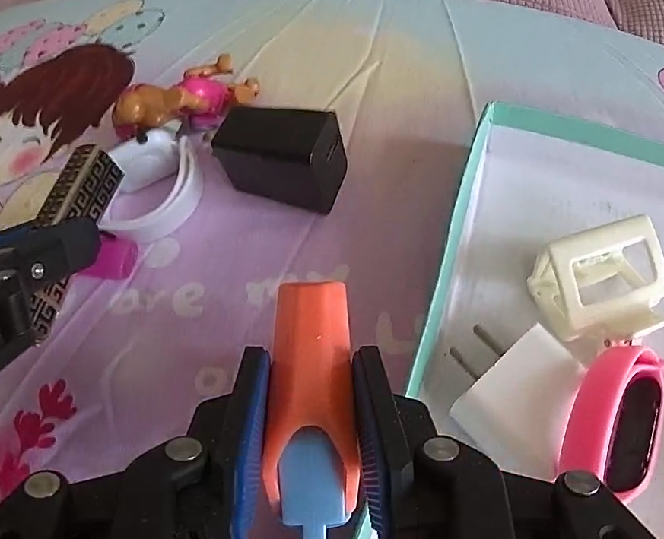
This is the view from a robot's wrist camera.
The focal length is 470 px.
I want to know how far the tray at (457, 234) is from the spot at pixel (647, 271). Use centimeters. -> approximately 8.8 centimeters
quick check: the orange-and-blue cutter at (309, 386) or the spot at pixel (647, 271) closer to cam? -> the orange-and-blue cutter at (309, 386)
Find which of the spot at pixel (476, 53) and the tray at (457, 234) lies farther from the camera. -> the spot at pixel (476, 53)
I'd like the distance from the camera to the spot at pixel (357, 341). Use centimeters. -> approximately 18.1 centimeters
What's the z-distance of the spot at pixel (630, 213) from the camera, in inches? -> approximately 7.4 inches
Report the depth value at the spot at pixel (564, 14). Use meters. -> approximately 0.321 meters
